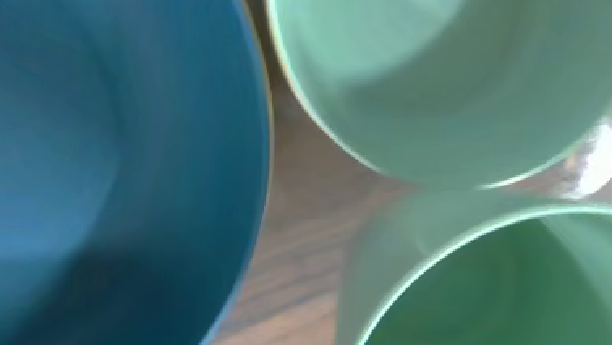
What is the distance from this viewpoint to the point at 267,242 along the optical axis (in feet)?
0.753

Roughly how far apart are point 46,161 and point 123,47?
0.047 metres

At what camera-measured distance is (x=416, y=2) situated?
7.61 inches

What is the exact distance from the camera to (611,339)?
136 millimetres

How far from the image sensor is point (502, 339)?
0.163m

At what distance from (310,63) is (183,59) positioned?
0.044 meters

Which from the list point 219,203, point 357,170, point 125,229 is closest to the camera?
point 219,203

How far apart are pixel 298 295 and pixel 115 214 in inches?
3.57

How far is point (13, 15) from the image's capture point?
173mm

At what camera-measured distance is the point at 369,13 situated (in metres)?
0.192

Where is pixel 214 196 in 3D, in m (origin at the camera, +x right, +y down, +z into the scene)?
(-0.028, 0.008, 0.167)

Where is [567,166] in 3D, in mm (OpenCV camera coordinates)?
(124, -3, 242)

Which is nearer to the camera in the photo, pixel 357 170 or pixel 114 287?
pixel 114 287

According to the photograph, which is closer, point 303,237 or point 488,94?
point 488,94

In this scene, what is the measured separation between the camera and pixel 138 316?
17.6cm

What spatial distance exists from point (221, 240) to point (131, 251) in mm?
41

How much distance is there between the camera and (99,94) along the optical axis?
18.2 cm

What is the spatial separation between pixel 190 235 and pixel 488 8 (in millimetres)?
135

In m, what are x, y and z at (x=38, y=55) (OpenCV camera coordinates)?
(-0.086, -0.037, 0.177)

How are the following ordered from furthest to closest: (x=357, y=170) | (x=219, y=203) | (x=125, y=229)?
(x=357, y=170) > (x=125, y=229) > (x=219, y=203)

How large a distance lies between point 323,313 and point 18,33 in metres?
0.163

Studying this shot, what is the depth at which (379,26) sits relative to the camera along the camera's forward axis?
0.194 meters

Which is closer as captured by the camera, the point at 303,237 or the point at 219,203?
the point at 219,203
